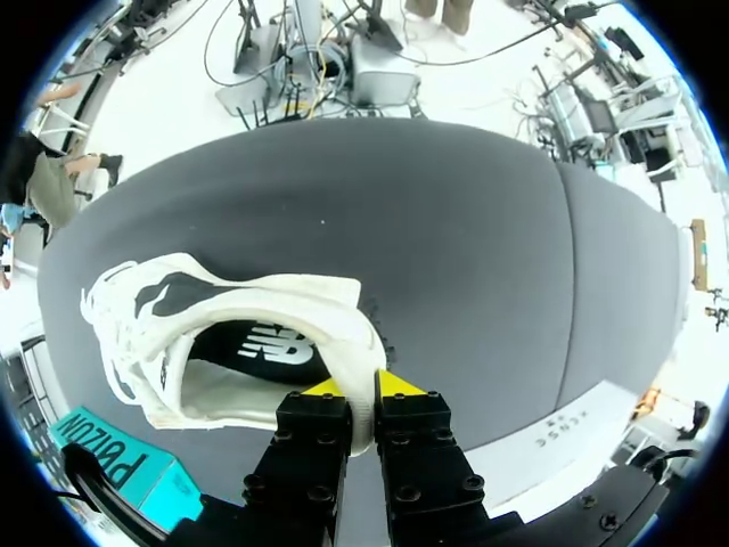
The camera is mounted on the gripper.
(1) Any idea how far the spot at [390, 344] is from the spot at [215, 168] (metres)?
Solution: I get 0.247 m.
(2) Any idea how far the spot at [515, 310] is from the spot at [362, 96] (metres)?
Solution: I get 0.931 m.
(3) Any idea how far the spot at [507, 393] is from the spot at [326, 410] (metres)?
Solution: I get 0.259 m.
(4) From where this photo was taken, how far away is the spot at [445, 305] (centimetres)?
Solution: Maybe 21.8 cm.
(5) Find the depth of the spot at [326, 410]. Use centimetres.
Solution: Depth: 8.0 cm.
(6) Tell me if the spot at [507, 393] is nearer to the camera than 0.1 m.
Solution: no
